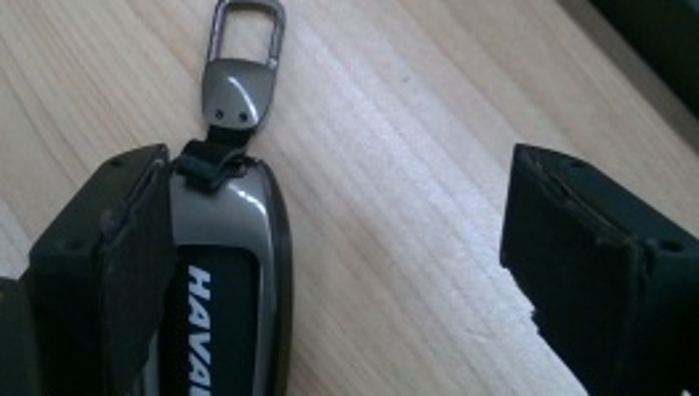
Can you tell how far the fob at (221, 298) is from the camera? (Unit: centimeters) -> 14.6
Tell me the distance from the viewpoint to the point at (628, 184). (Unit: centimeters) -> 17.9
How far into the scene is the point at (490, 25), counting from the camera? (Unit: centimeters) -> 17.9
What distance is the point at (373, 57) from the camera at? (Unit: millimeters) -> 174
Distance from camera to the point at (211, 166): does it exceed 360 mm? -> no
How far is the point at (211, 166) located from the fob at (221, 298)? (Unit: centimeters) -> 3.4
